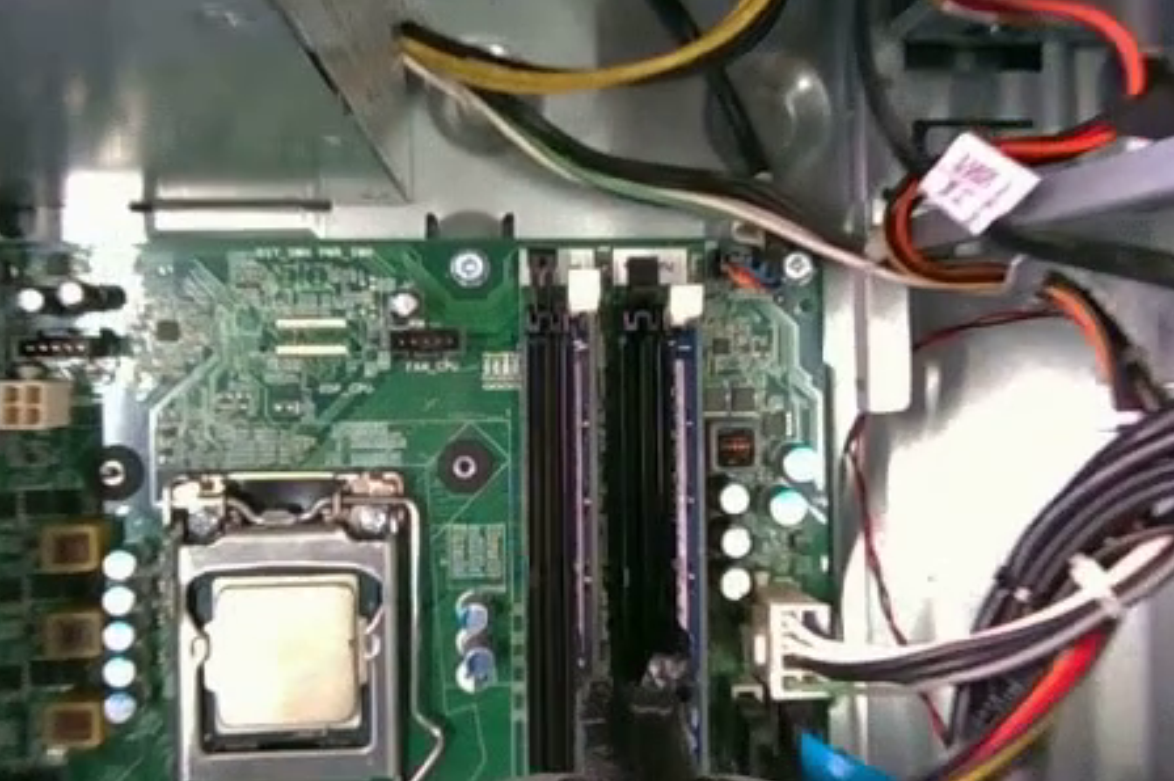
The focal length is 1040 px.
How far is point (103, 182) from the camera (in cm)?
19.9
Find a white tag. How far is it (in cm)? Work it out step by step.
Location: (976, 184)
Edges: (942, 156), (1011, 208)
Size in pixels = √((1011 − 942)² + (208 − 156)²) = 86 px
Actual size ≈ 1.3 cm
Distance from the camera = focal length × actual size ÷ size in pixels = 1040 × 1.3 ÷ 86 = 15.7 cm
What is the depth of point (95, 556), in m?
0.215
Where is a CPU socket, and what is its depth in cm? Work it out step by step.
Location: (289, 656)
Edges: (179, 631), (399, 631)
Size in pixels = 399 − 179 = 220 px
Actual size ≈ 4.6 cm
Distance from the camera = focal length × actual size ÷ size in pixels = 1040 × 4.6 ÷ 220 = 21.7 cm
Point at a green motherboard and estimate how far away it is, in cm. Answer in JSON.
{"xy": [9, 454], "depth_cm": 22.2}
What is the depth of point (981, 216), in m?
0.171
